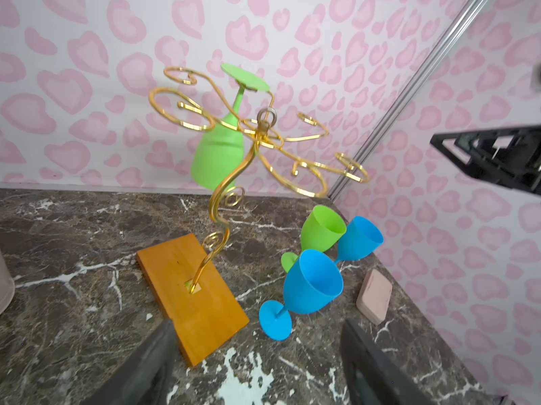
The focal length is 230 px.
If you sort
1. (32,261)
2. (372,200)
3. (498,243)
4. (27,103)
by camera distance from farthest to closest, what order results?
(372,200)
(498,243)
(27,103)
(32,261)

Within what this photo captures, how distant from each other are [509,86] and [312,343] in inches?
31.08

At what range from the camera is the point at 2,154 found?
0.389 meters

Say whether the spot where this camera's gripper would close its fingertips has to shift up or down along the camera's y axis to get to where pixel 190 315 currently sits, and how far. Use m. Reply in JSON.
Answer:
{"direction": "down", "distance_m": 0.128}

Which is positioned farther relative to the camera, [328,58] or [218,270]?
[328,58]

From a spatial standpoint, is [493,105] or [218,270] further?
[493,105]

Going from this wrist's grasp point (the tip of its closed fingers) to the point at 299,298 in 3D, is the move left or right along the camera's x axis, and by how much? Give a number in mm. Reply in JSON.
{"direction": "right", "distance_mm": 50}

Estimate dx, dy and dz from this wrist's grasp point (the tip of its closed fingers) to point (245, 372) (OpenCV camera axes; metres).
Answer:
(-0.036, 0.215, 0.280)

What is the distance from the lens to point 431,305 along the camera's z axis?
0.765m

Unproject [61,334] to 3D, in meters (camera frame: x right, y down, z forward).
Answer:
(-0.291, 0.172, 0.297)

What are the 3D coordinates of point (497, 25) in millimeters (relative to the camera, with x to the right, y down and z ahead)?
(607, -447, 647)

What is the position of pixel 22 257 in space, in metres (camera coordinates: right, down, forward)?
(-0.392, 0.082, 0.334)

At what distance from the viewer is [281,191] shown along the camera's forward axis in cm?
86.3

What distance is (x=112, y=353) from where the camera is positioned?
0.310 meters

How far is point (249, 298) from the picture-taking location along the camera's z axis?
47.3cm

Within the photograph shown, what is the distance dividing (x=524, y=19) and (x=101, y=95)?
100.7 cm

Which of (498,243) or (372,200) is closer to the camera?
(498,243)

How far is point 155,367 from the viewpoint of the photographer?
0.230 feet

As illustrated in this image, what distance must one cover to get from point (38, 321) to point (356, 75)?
0.839 metres

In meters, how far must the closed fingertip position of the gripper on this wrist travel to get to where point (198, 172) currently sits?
0.313

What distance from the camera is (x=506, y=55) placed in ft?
2.088

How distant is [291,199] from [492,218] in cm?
56.3

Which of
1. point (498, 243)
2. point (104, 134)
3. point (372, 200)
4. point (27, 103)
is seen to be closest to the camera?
point (27, 103)

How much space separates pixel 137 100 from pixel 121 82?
0.038m

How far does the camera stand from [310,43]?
0.544 metres

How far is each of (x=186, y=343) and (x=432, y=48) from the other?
985 millimetres

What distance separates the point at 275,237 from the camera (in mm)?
645
